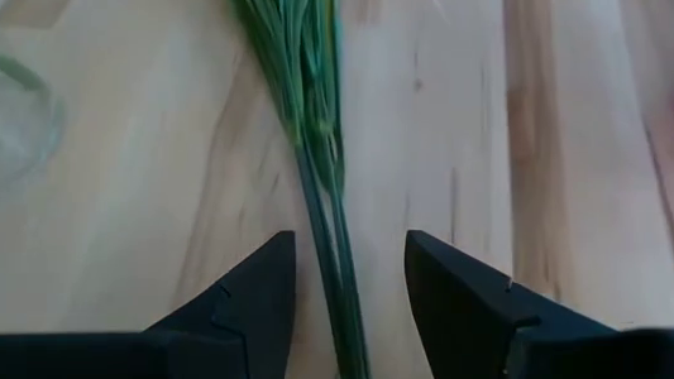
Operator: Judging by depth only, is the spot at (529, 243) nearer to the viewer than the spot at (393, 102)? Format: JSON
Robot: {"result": true}
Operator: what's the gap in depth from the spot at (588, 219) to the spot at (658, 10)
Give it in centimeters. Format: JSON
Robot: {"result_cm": 3.6}
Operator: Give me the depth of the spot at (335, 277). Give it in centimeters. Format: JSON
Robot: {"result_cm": 11.7}
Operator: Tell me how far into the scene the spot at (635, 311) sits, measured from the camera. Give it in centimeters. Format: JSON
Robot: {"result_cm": 11.6}
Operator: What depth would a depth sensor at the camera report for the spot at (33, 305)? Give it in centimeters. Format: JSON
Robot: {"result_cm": 11.6}
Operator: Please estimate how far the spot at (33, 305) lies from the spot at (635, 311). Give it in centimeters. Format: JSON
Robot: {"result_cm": 17.0}
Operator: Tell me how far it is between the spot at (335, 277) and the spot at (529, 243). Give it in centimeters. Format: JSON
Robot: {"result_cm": 5.8}
